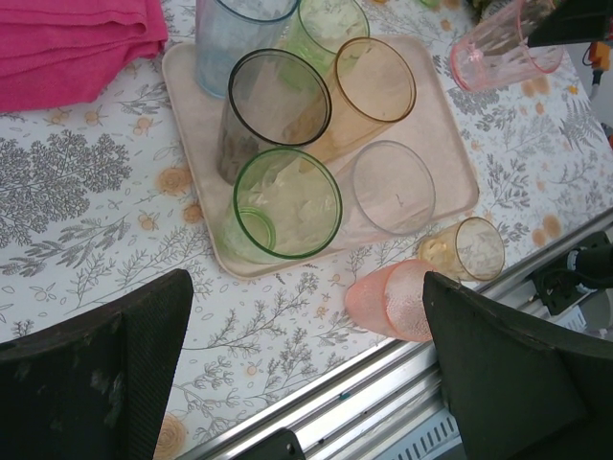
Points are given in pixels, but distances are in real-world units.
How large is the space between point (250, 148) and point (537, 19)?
34.6 cm

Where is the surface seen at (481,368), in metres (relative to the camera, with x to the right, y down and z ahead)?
(0.047, 0.036, 0.098)

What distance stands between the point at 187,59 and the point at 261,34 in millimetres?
142

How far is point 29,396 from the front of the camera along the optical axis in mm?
63

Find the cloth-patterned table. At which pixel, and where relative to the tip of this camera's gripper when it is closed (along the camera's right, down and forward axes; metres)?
[306,374], offset (0.003, 0.133, 0.246)

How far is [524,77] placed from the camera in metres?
0.415

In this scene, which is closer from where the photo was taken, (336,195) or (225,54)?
(336,195)

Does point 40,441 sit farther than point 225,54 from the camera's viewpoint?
No

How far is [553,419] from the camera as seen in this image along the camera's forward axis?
2.74 inches

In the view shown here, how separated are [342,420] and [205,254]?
0.229 m

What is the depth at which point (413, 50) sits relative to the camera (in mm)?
548

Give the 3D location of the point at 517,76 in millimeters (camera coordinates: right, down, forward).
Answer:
(241, -173, 416)

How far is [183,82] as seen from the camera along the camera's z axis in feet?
1.336

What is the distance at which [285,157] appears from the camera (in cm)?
28.2

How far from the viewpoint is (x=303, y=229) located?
340 mm

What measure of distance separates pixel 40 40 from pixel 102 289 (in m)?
0.232

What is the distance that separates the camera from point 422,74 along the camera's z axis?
546 millimetres

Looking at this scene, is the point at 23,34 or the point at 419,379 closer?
the point at 23,34
